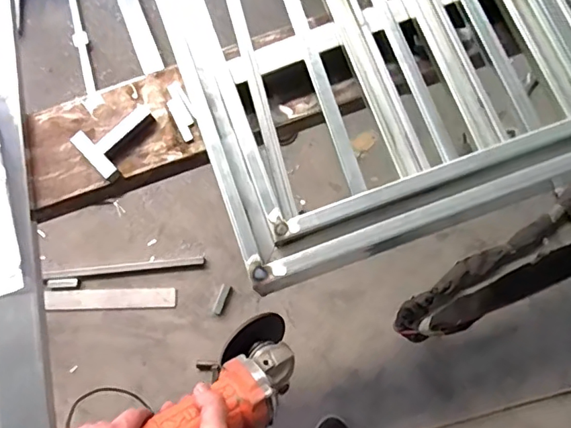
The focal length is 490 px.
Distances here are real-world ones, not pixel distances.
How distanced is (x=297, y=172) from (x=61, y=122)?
733 millimetres

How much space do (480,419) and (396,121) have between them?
2.938 feet

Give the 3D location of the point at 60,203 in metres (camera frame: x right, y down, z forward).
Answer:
(-0.309, -0.014, 0.680)

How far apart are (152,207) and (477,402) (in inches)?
38.30

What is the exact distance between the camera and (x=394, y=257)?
1.30 metres

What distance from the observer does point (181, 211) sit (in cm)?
134.9

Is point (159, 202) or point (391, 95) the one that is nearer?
point (391, 95)

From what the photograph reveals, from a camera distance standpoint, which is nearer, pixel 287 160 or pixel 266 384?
pixel 266 384

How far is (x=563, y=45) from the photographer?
0.65 metres

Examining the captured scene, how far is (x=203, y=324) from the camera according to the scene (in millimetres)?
1277

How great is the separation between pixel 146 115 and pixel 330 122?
25.7 centimetres

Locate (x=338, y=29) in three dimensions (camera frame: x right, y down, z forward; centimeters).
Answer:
(7.1, -24.9, 66.7)

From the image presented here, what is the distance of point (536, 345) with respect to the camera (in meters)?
1.22

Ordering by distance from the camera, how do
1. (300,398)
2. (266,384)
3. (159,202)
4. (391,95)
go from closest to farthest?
(266,384) < (391,95) < (300,398) < (159,202)

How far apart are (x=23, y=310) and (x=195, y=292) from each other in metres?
0.68

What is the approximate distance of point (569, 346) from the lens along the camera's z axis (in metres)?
1.22

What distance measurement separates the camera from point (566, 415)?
1.17 m

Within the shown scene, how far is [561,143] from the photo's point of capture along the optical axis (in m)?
0.57

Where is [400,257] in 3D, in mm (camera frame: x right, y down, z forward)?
(302, 116, 1304)

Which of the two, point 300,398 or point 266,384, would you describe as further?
point 300,398

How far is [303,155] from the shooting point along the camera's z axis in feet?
4.43

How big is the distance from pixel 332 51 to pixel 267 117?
14.0cm

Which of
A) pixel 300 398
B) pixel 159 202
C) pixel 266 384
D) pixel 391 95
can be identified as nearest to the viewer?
pixel 266 384
